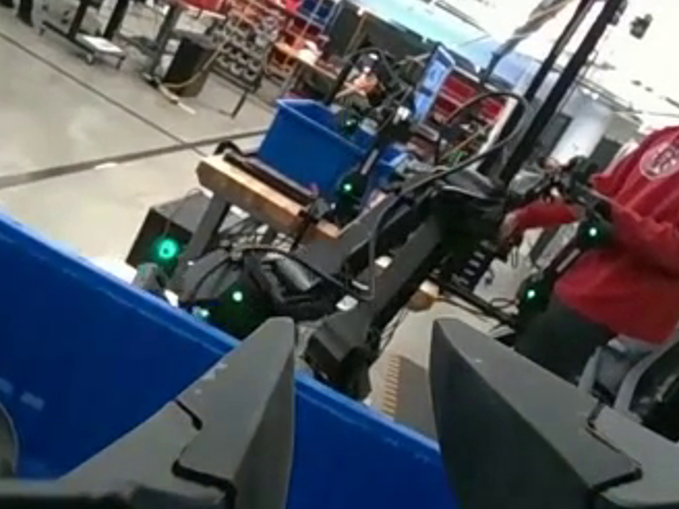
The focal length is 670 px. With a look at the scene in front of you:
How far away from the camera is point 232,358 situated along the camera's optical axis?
0.286ft

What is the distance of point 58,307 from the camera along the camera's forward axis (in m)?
0.573

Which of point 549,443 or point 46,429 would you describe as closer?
point 549,443

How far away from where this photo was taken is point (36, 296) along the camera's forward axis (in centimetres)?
57.2

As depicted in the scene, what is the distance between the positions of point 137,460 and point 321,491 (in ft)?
1.904

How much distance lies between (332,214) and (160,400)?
1.445 m

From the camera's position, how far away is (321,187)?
2184 mm

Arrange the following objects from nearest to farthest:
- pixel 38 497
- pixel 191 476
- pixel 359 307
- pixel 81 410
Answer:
pixel 38 497, pixel 191 476, pixel 81 410, pixel 359 307

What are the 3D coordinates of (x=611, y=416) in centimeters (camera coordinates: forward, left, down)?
(7.4, -3.0, 1.8)

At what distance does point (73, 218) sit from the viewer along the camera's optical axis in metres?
3.016

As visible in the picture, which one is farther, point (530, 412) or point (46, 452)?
point (46, 452)

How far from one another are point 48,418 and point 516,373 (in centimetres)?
60.0

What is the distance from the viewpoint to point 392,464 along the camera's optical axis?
608mm

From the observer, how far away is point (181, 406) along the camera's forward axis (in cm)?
7.3

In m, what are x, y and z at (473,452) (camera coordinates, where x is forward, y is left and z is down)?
(0.088, -0.017, 0.026)

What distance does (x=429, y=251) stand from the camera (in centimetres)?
77.2

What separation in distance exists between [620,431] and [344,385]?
0.717 m
